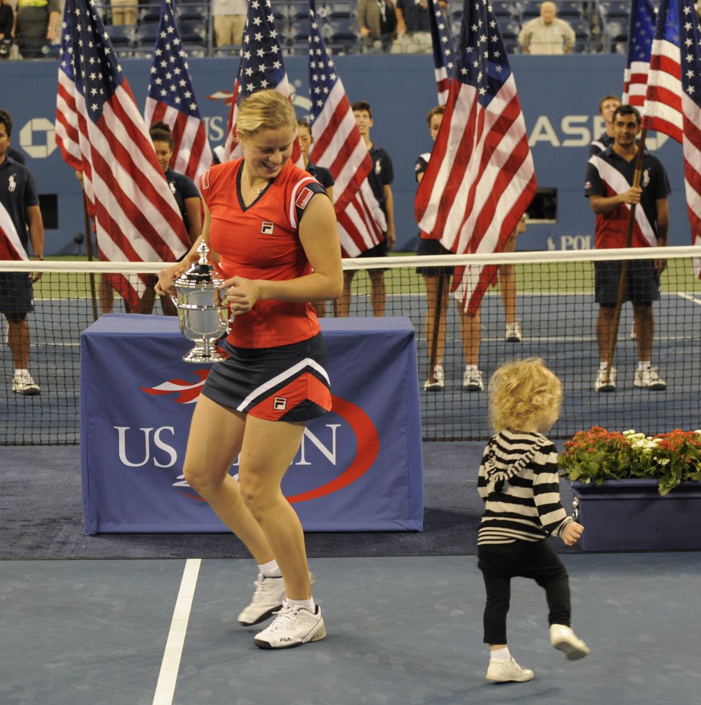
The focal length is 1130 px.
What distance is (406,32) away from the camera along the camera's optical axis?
1916cm

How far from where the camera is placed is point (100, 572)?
5.35 m

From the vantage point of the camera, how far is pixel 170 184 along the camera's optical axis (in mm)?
9039

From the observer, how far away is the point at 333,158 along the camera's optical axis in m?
10.0

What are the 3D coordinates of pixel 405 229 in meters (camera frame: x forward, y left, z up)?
(19.69, -0.96, 2.15)

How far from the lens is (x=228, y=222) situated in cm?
428

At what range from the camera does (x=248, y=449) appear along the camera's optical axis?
14.3 feet

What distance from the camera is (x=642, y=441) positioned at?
5648 mm

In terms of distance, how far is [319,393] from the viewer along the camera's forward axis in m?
4.43

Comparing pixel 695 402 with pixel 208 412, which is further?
pixel 695 402

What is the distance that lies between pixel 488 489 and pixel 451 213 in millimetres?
4571

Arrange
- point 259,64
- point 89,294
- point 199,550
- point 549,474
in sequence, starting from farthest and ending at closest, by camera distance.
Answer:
point 89,294 → point 259,64 → point 199,550 → point 549,474

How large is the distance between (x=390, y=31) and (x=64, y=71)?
9.60 meters

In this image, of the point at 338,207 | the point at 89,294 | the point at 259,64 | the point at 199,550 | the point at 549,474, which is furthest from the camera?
the point at 89,294

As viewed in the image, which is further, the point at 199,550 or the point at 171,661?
the point at 199,550

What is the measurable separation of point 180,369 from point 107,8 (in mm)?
15524

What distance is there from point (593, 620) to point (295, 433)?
1509mm

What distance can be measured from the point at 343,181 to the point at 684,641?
251 inches

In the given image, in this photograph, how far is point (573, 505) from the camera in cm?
577

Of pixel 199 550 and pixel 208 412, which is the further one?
pixel 199 550

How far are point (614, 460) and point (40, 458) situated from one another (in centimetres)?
379

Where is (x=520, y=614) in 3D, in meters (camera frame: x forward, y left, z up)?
(4.77, -0.72, -1.11)

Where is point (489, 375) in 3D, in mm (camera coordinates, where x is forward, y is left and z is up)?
(9984, -1235, -205)
